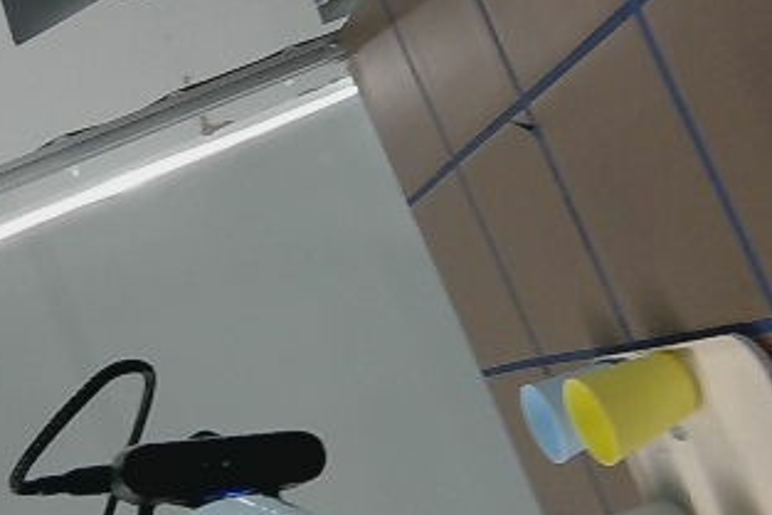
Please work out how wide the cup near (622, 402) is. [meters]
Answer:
0.066 meters.
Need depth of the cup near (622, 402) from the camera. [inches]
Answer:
36.0 inches.
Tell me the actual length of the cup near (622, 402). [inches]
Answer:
4.0 inches.
